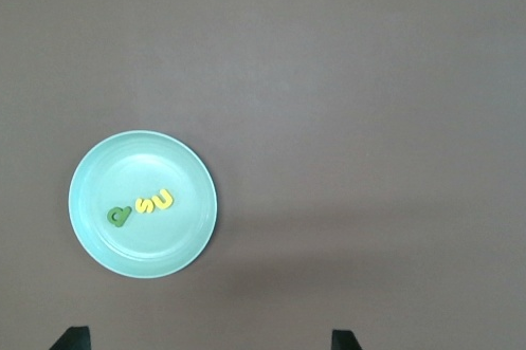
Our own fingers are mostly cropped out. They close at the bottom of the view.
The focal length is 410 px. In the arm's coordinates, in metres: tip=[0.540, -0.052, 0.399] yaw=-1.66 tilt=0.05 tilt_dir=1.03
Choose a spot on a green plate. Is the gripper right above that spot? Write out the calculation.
Green plate: pixel (178, 237)
Going straight down, the gripper lands at: (244, 206)
Offset right in the image ≈ -0.092 m
Offset up in the image ≈ -0.040 m
Image right, in the arm's axes = (cos(yaw), sin(yaw)) = (cos(-1.66), sin(-1.66)) = (-0.089, -0.996)
Image up, in the arm's axes = (-sin(yaw), cos(yaw)) = (0.996, -0.089)
Move = offset right * image right + offset up * image up = -0.092 * (-0.089, -0.996) + (-0.040) * (0.996, -0.089) = (-0.032, 0.095) m
Target = tip + move = (0.540, -0.052) + (-0.032, 0.095) = (0.508, 0.043) m
Distance to move = sqrt((-0.032)^2 + 0.095^2) = 0.100 m
Lined up (within 0.02 m)? 0.100 >= 0.02, so no
